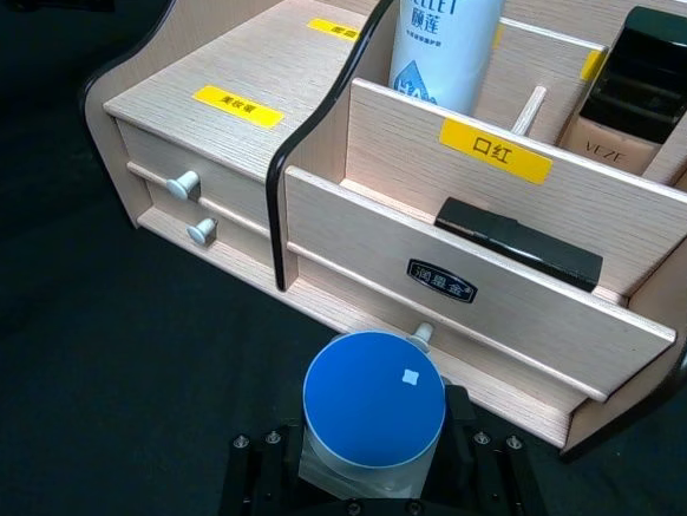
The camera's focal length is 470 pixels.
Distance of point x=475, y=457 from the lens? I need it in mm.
~134 mm
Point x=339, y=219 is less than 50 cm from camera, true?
yes
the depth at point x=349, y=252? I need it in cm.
~21.2 cm
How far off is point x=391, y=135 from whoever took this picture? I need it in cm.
~22.6 cm
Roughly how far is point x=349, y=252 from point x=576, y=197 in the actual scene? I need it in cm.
~10.1 cm
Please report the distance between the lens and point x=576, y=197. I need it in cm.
~19.7 cm
